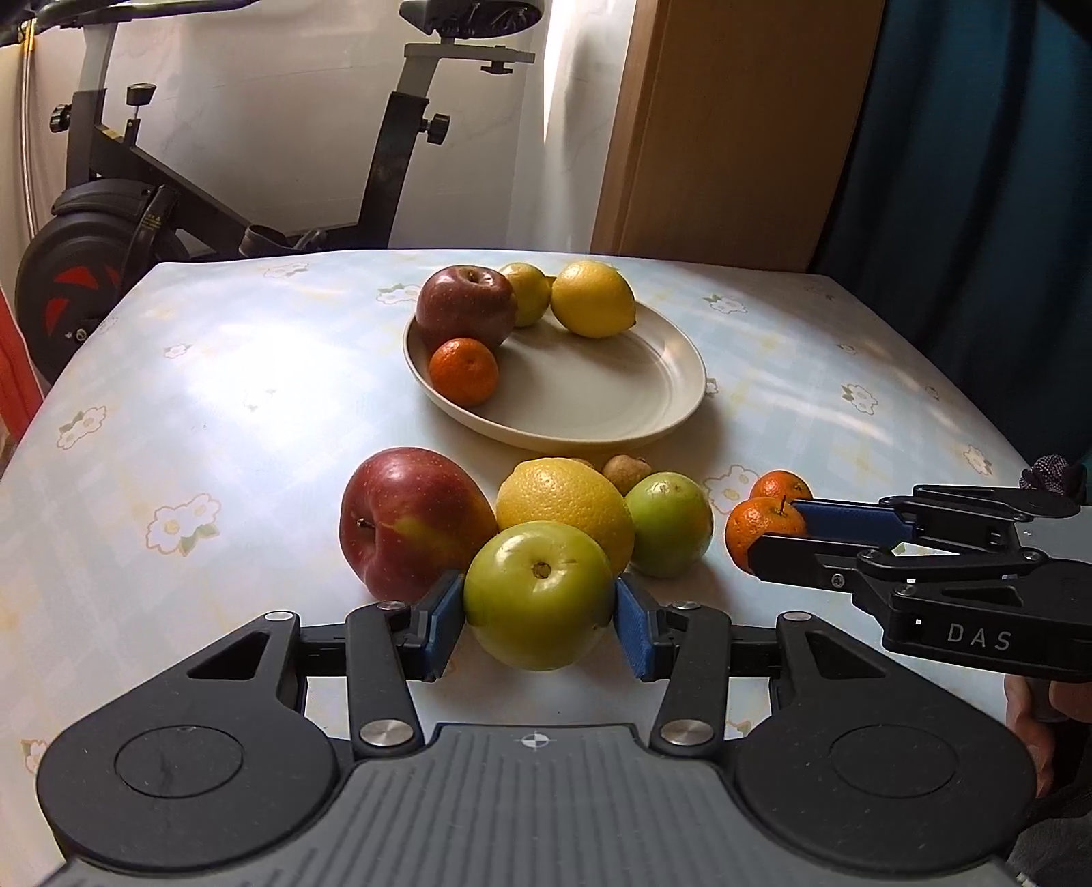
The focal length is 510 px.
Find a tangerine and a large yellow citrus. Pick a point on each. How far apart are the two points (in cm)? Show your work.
Tangerine: at (464, 374), depth ≈ 27.9 cm
Large yellow citrus: at (563, 490), depth ≈ 19.8 cm
Offset in the image plane ≈ 7.8 cm
Depth offset = 27.9 − 19.8 = 8.1 cm
Straight-line distance = √(offset in the image plane² + depth offset²) = √(7.8² + 8.1²) = 11.2 cm
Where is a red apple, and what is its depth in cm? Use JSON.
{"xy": [418, 518], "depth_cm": 17.3}
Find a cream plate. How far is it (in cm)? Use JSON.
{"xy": [570, 392], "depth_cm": 32.2}
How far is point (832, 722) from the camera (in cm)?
5.5
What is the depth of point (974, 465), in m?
0.34
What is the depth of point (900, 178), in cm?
48.1
